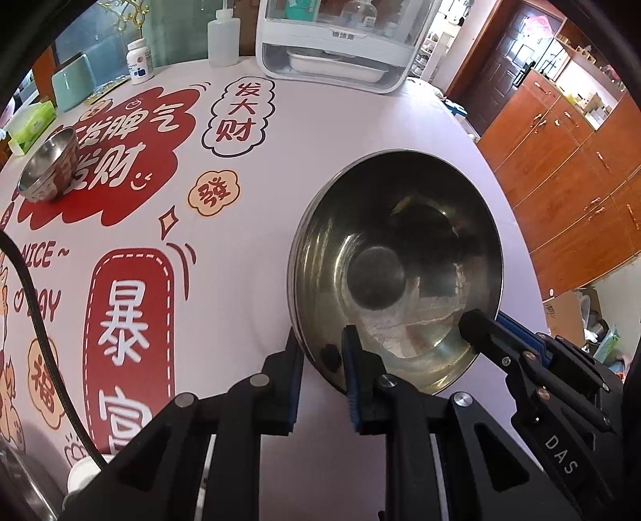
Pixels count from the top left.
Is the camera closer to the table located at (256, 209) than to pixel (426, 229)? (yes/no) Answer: No
